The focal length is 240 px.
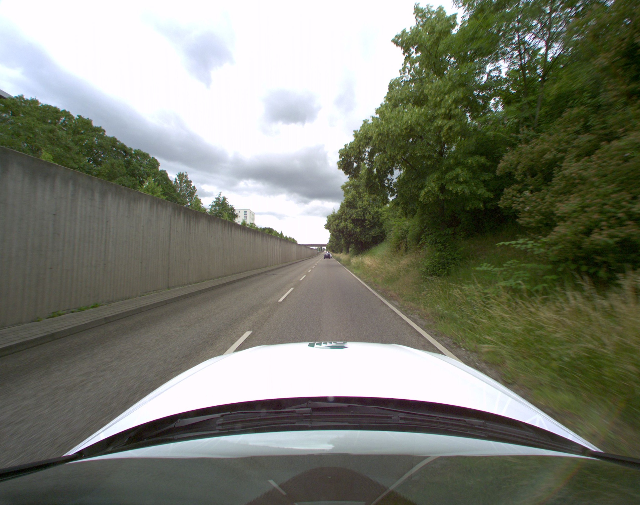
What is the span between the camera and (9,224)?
4415 millimetres

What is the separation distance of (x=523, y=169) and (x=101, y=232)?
10.4 meters

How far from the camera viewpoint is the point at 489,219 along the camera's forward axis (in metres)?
9.93

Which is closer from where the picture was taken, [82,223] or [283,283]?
[82,223]

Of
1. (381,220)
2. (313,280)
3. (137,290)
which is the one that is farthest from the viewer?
(381,220)

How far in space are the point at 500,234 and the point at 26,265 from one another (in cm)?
1301

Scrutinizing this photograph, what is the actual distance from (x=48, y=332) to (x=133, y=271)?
3.31m

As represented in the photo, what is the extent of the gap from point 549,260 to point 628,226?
44.8 inches

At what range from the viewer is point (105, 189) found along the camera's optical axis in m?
6.39

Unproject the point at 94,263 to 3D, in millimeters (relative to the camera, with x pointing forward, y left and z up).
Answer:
(6120, 5880, -313)

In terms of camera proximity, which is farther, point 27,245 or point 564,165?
point 27,245

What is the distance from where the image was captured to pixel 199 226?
11.2 meters

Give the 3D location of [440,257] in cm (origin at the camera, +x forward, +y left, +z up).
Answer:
(836, -407, -21)

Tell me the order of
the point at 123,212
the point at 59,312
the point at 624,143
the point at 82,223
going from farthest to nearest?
1. the point at 123,212
2. the point at 82,223
3. the point at 59,312
4. the point at 624,143

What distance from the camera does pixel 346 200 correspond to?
87.8 feet

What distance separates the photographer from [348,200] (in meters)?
26.8

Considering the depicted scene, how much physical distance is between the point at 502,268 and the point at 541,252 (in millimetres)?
1656

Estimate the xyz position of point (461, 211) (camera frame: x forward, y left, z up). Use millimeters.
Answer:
(10619, -6085, 1742)

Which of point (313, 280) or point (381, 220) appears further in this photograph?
point (381, 220)

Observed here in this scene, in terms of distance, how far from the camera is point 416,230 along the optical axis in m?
12.8

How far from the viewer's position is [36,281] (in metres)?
4.88

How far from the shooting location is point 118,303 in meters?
6.72

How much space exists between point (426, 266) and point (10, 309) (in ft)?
34.3
